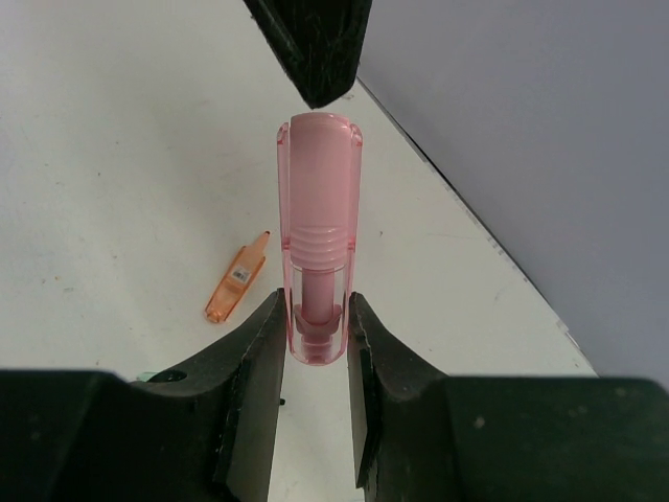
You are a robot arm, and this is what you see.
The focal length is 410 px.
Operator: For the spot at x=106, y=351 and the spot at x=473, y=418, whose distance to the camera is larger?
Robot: Depth comparison of the spot at x=106, y=351 and the spot at x=473, y=418: the farther is the spot at x=106, y=351.
